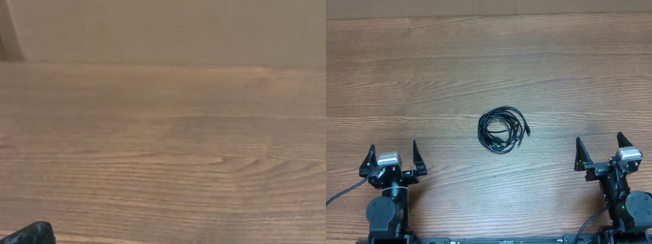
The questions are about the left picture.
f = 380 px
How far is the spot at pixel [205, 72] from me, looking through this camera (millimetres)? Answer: I'd estimate 615 millimetres.
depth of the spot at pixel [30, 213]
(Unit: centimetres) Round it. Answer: Close to 38 centimetres.
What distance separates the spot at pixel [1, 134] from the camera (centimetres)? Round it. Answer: Somewhere near 52 centimetres.
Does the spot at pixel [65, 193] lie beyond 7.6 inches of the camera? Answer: Yes.
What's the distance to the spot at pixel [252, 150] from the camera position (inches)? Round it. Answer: 16 inches, roughly.
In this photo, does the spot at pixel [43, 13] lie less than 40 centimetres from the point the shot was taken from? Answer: No.
